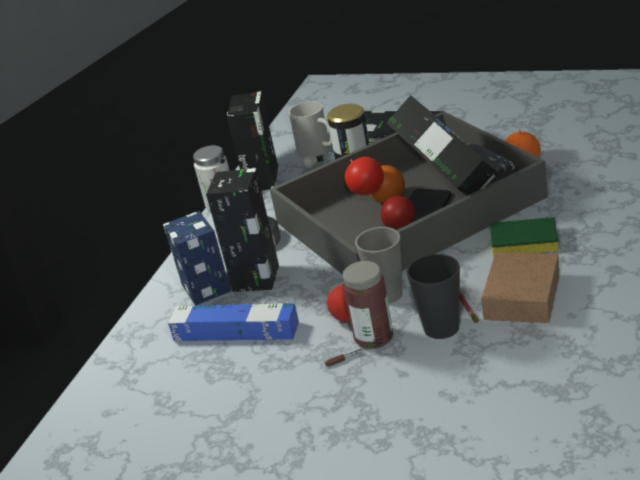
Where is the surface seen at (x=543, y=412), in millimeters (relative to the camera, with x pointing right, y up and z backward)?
(305, -236, -1447)

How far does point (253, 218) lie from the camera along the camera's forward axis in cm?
173.4

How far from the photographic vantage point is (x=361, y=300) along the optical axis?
1.574 metres

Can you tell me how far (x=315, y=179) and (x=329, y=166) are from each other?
0.120ft

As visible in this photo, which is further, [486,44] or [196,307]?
[486,44]

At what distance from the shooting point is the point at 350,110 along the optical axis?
6.858 ft

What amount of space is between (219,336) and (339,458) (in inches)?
14.06

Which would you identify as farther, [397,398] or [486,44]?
[486,44]

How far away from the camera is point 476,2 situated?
526.9 cm

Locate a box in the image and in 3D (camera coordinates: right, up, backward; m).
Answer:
(234, 322), at (-0.136, -0.131, -1.688)

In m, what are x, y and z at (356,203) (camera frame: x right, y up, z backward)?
(0.069, 0.069, -1.997)

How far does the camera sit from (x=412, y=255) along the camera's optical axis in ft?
5.867

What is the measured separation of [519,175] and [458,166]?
117mm

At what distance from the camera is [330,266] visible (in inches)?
72.43

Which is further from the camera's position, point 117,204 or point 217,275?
point 117,204

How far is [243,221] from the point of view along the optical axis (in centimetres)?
174.0

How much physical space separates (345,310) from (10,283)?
1939 mm

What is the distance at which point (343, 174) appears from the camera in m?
2.017
